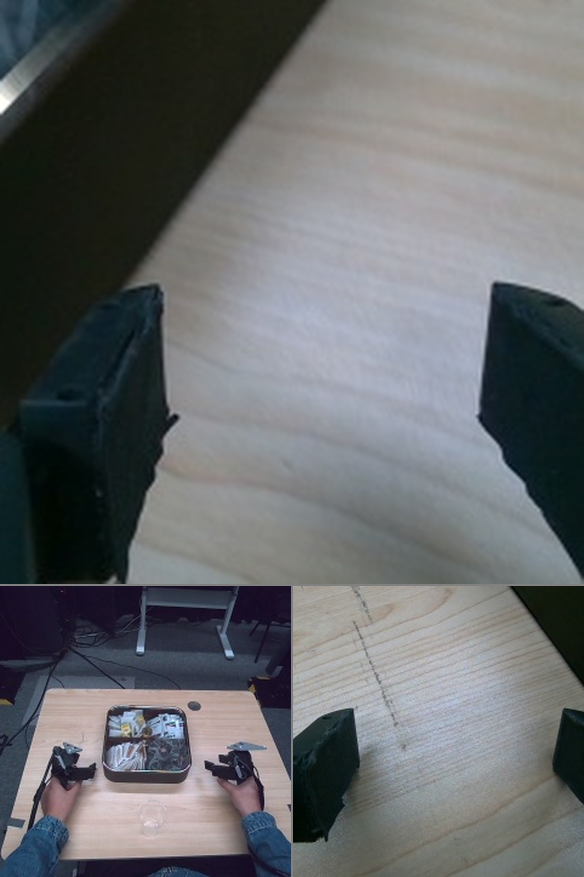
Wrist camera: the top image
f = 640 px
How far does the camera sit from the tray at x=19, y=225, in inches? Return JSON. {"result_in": 4.8}
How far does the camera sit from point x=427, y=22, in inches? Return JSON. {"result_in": 8.3}
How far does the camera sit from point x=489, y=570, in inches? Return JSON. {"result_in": 4.9}
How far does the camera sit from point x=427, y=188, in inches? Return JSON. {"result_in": 6.9}
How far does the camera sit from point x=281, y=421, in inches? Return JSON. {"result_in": 5.7}
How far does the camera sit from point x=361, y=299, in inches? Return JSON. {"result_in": 6.3}
